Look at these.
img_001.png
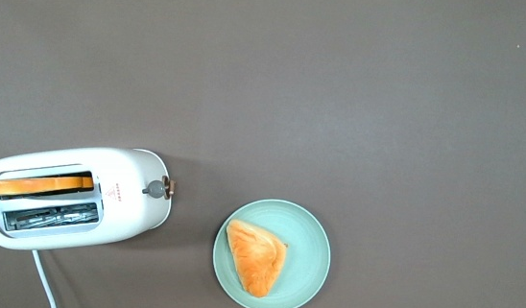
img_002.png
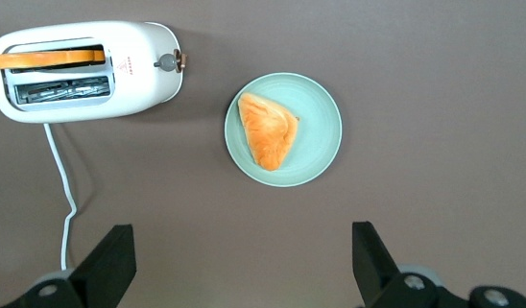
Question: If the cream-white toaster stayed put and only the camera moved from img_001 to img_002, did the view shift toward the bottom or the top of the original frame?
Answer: The bottom

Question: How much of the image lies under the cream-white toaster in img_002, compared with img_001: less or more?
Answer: More

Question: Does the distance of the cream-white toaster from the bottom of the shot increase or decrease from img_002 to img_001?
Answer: Decrease

